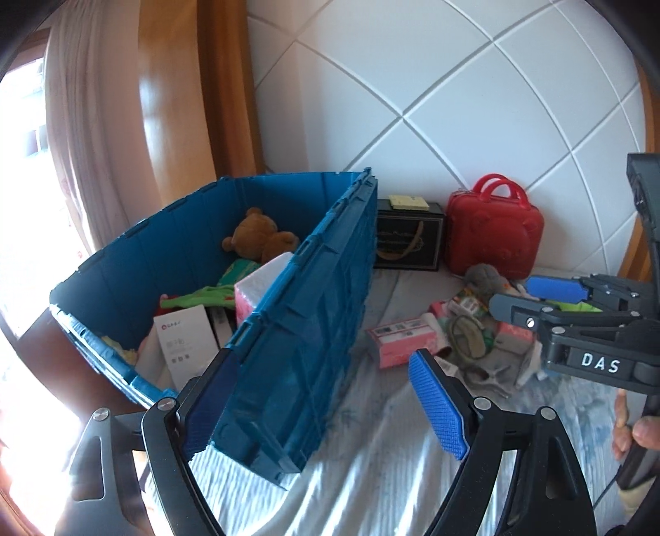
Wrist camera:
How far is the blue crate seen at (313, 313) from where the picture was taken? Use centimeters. 19.4 centimeters
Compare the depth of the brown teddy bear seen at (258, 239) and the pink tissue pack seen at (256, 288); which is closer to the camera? the pink tissue pack
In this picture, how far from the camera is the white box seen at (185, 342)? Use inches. 11.5 inches
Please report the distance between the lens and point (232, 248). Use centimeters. 62.4 centimeters
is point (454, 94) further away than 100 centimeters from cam no
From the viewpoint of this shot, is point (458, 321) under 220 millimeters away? no
